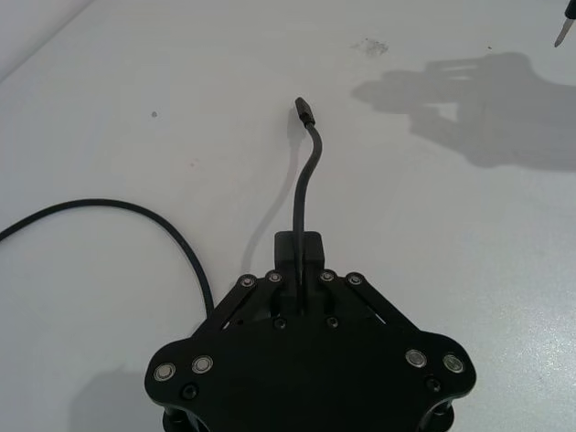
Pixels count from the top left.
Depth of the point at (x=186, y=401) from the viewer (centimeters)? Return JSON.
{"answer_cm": 8.9}
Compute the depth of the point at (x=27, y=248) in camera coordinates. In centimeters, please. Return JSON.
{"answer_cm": 23.7}
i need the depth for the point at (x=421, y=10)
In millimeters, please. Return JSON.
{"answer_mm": 309}
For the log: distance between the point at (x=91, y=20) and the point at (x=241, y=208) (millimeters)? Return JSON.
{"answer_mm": 270}
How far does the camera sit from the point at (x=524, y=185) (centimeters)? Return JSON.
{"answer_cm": 22.6}
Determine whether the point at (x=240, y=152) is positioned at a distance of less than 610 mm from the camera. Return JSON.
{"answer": true}
